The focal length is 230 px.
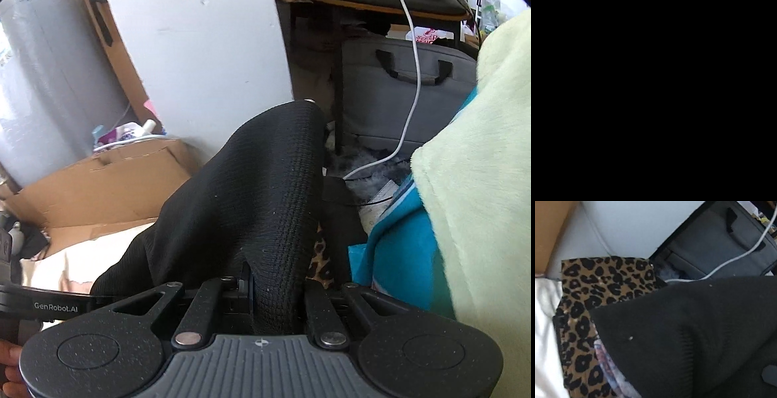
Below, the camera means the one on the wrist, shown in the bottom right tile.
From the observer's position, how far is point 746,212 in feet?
1.917

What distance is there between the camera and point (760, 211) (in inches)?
26.23

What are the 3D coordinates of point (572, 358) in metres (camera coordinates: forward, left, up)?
(0.264, 0.106, -0.071)

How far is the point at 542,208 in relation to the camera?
25.9 centimetres

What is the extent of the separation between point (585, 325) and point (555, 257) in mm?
151

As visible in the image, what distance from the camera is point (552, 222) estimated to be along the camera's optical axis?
0.935 ft

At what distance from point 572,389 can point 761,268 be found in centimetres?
68.0

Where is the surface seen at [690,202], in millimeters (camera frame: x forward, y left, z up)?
(347, -56, 165)

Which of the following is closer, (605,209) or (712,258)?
(605,209)

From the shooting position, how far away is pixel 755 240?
2.058 ft

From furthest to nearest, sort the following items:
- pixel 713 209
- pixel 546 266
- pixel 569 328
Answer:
pixel 713 209 > pixel 546 266 > pixel 569 328

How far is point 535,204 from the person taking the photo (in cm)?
25.3

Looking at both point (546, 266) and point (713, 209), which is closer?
point (546, 266)

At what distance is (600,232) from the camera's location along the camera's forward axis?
0.350 meters

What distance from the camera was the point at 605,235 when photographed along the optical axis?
0.359 m

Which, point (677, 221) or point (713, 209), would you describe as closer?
point (677, 221)

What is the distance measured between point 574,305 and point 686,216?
23.5 cm

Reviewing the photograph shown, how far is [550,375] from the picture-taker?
0.934 feet

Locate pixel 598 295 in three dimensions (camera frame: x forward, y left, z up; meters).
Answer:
(0.330, 0.085, 0.008)

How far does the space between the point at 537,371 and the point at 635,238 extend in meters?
0.268

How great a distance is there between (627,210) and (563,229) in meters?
0.100

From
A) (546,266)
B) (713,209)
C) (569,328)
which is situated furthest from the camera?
(713,209)

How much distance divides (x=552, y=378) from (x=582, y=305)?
11.4 cm
